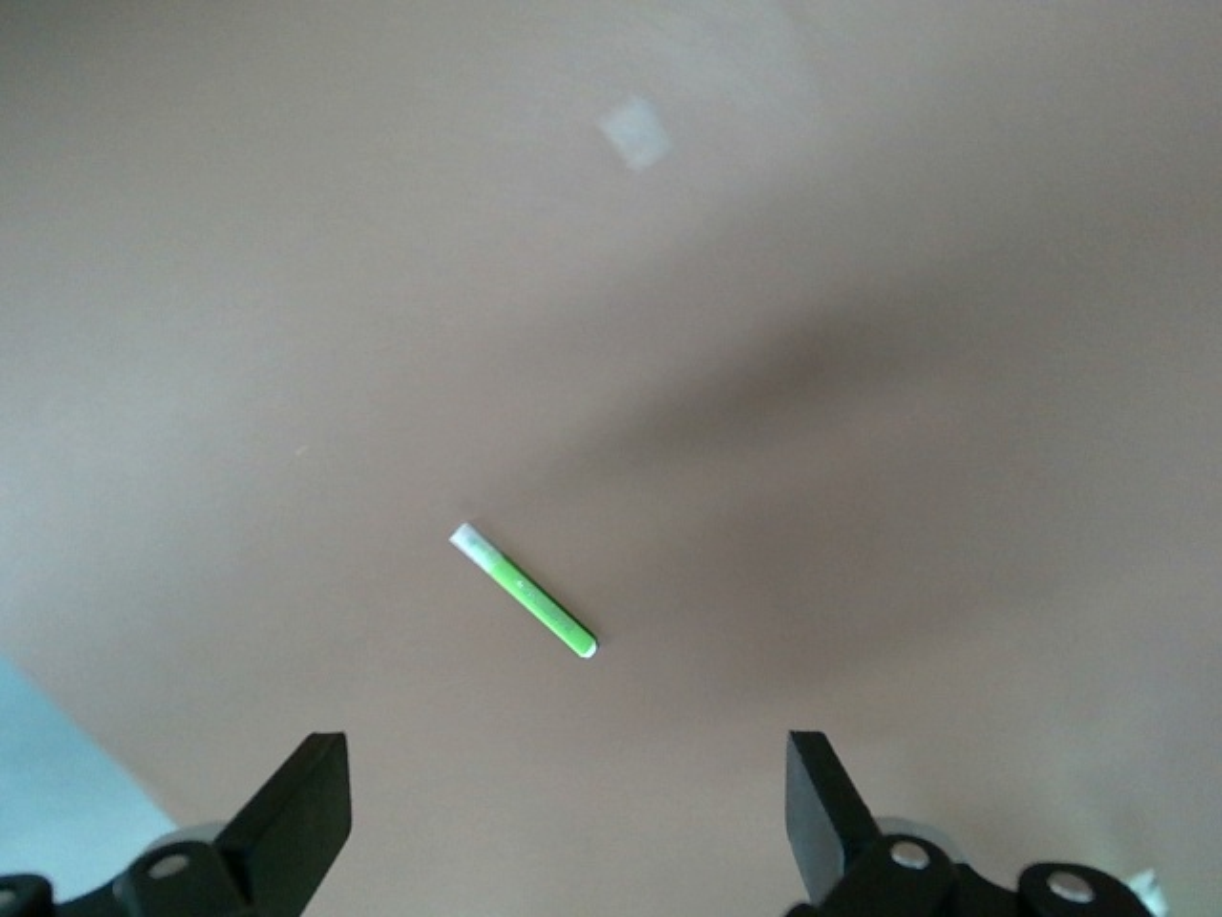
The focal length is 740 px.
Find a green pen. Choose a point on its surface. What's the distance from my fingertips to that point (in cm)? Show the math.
Where the fingertips would meet: pixel (570, 746), depth ≈ 16.4 cm
Green pen: pixel (510, 577), depth ≈ 50.9 cm
Ahead = object depth - fingertip depth = 50.9 - 16.4 = 34.5 cm
Right of the fingertips ≈ -6.3 cm
Down from the fingertips ≈ 1.4 cm
Straight-line distance = √(ahead² + right² + down²) = √(34.5² + (-6.3)² + 1.4²) = 35.1 cm
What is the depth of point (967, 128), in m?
0.364
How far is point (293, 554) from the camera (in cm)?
53.7
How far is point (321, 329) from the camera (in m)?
0.459
